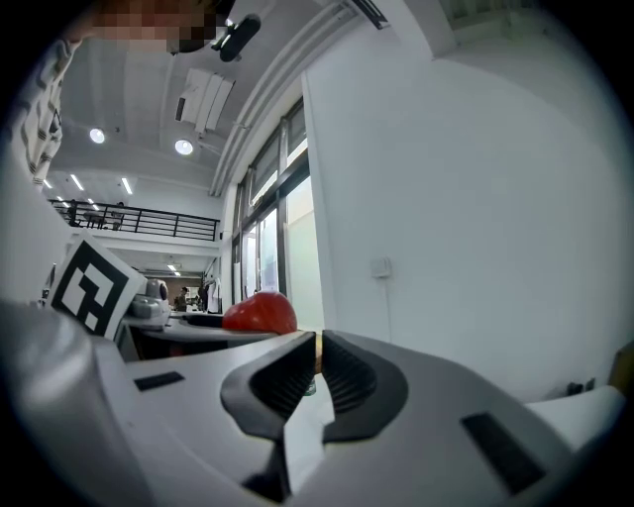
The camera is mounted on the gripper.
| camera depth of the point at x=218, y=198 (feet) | 15 |
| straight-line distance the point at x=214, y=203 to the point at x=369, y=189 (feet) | 19 |
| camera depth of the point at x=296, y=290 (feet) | 5 |
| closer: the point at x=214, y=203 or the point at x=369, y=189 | point at x=369, y=189 |
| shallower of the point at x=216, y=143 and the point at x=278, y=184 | point at x=278, y=184 |
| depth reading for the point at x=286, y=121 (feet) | 8 |
